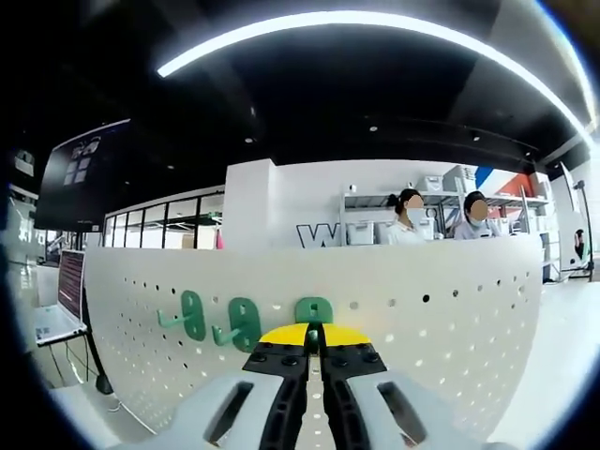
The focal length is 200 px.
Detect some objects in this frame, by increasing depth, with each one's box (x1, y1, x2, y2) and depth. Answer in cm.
green hook: [294, 297, 334, 323]; 12.1 cm
white storage bin: [418, 218, 435, 240]; 191.9 cm
white storage bin: [347, 221, 374, 246]; 197.9 cm
white storage bin: [417, 175, 443, 192]; 209.4 cm
metal shelf: [344, 191, 548, 211]; 214.7 cm

